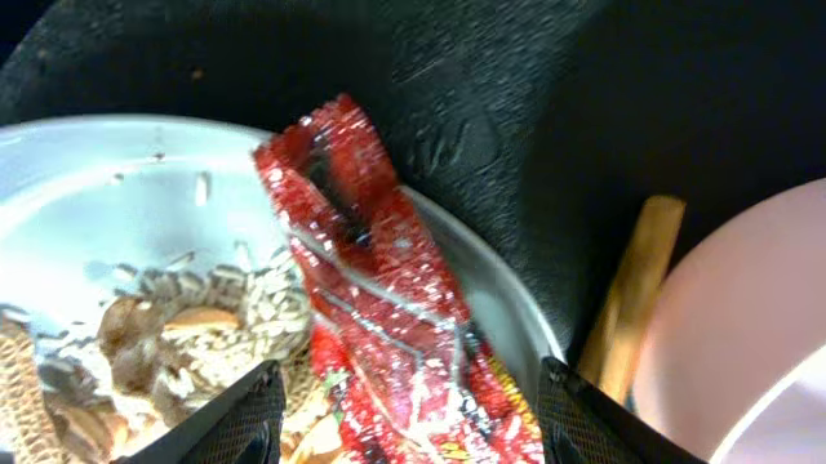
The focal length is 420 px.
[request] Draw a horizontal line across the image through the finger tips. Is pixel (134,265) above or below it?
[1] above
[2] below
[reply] 1
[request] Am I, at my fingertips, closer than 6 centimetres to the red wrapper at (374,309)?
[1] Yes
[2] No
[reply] 1
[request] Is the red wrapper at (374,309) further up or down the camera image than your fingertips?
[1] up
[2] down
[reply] 1
